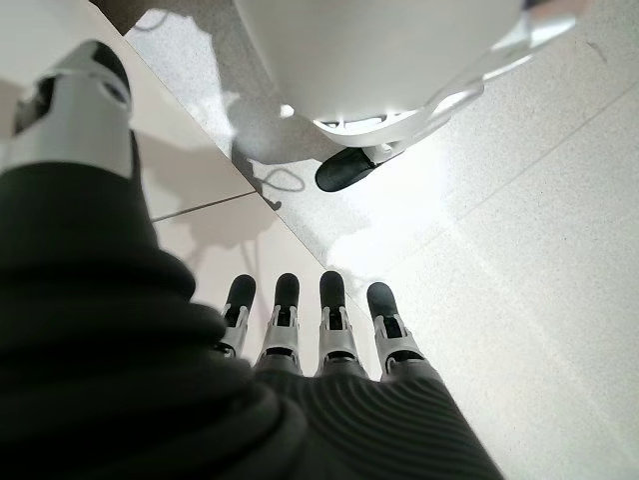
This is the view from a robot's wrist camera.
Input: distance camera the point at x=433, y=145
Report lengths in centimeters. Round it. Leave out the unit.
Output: 57
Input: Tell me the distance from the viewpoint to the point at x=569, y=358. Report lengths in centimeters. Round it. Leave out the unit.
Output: 62
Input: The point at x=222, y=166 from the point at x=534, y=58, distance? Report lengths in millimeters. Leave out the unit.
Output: 547
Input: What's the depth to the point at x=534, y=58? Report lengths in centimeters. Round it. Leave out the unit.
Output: 54
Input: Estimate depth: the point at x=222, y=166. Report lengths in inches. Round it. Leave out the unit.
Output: 19
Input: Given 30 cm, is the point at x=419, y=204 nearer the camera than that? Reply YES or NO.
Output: NO.
